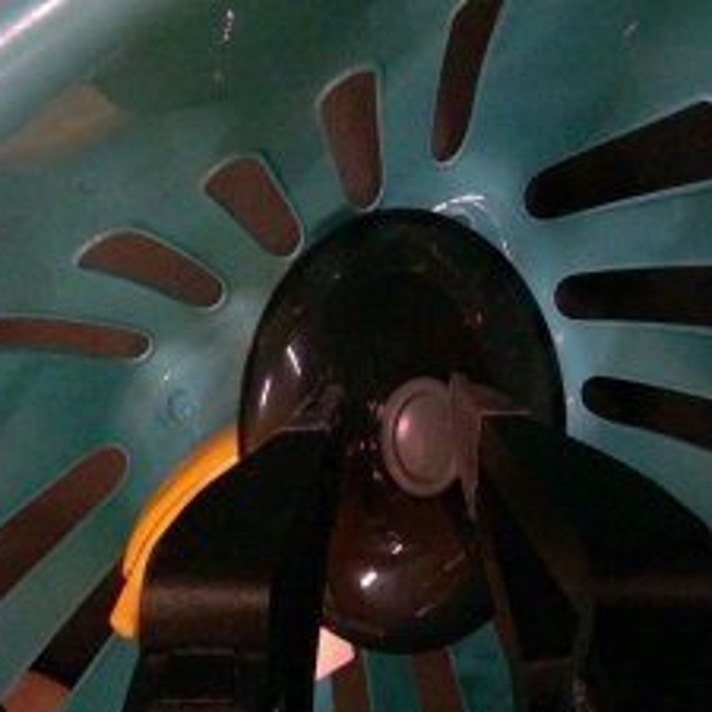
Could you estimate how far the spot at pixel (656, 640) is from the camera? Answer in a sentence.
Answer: From the lens, the spot at pixel (656, 640) is about 7.0 centimeters away.
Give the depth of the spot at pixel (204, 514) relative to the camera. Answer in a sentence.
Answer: The spot at pixel (204, 514) sits 8.6 centimeters from the camera.
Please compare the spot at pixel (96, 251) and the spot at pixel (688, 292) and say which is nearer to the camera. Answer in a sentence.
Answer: Looking at the spot at pixel (96, 251) and the spot at pixel (688, 292), what sits nearer the lens is the spot at pixel (96, 251).
